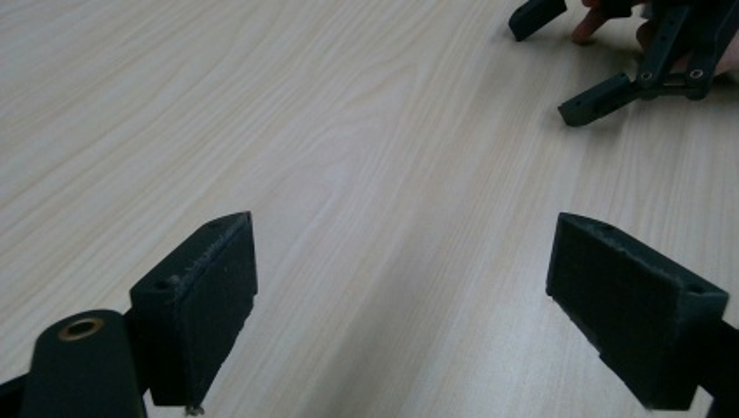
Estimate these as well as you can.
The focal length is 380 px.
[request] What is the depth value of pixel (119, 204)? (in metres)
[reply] Approx. 0.200 metres
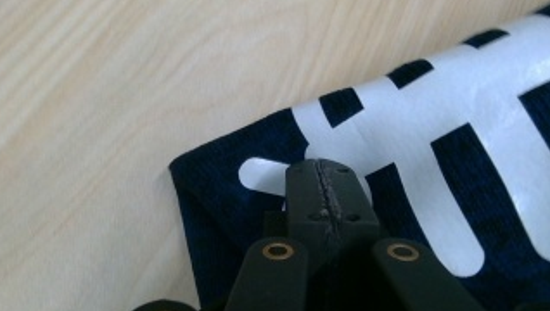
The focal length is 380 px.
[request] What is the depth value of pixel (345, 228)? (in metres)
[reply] Approx. 0.077 metres
